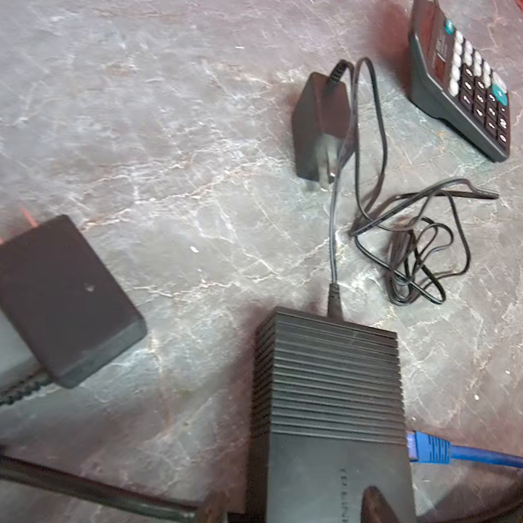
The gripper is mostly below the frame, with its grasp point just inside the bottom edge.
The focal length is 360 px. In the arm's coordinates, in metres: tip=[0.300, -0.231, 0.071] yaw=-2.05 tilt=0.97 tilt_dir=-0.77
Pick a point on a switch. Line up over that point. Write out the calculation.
Switch: at (330, 430)
Where the gripper would land: (246, 506)
Error right in the picture ≈ 0.031 m
Error up in the picture ≈ 0.025 m
Picture right, in the arm's axes = (cos(yaw), sin(yaw)) = (cos(-2.05), sin(-2.05)) = (-0.461, -0.887)
Picture up, in the arm's axes = (-sin(yaw), cos(yaw)) = (0.887, -0.461)
Move = error right · picture right + error up · picture up = 0.031 · (-0.461, -0.887) + 0.025 · (0.887, -0.461) = (0.008, -0.039) m
New position = tip + move = (0.300, -0.231) + (0.008, -0.039) = (0.308, -0.270) m
Distance to move = √(0.008² + (-0.039)²) = 0.040 m
Lined up to begin with (within 0.02 m)? 0.040 ≥ 0.02, so no
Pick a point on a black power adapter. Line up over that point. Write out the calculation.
Black power adapter: at (59, 298)
Where the gripper would land: (246, 506)
Error right in the picture ≈ -0.072 m
Error up in the picture ≈ 0.062 m
Picture right, in the arm's axes = (cos(yaw), sin(yaw)) = (cos(-2.05), sin(-2.05)) = (-0.461, -0.887)
Picture up, in the arm's axes = (-sin(yaw), cos(yaw)) = (0.887, -0.461)
Move = error right · picture right + error up · picture up = -0.072 · (-0.461, -0.887) + 0.062 · (0.887, -0.461) = (0.088, 0.035) m
New position = tip + move = (0.300, -0.231) + (0.088, 0.035) = (0.388, -0.196) m
Distance to move = √(0.088² + 0.035²) = 0.095 m
Lined up to begin with (within 0.02 m)? 0.095 ≥ 0.02, so no
